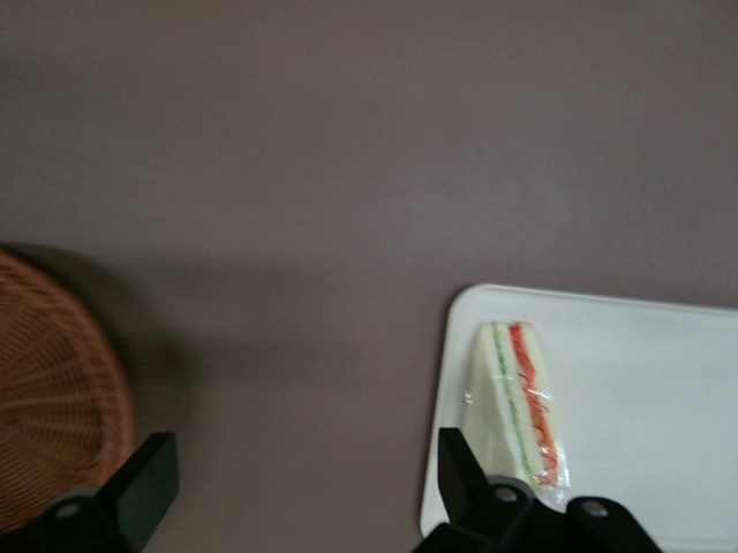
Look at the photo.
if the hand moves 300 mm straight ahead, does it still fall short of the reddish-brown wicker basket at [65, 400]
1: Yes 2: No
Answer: 2
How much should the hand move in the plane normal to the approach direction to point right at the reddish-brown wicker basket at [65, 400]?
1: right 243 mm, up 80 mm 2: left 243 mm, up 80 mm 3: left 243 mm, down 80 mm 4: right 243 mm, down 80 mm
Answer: 3
